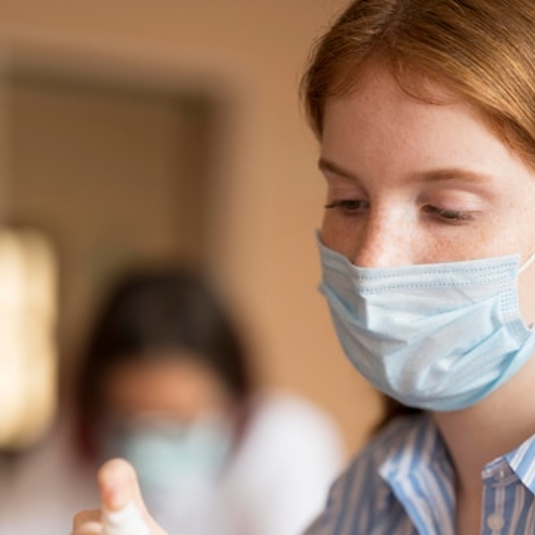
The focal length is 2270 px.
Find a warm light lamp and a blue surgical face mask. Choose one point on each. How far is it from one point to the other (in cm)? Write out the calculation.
Warm light lamp: at (6, 338), depth ≈ 450.9 cm
Blue surgical face mask: at (171, 451), depth ≈ 254.3 cm
Difference across the image ≈ 44.7 cm
Depth difference = 450.9 - 254.3 = 196.6 cm
Distance = √(difference across the image² + depth difference²) = √(44.7² + 196.6²) = 201.6 cm
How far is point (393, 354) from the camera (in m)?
1.262
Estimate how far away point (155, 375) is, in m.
2.530
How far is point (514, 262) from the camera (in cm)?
122.3
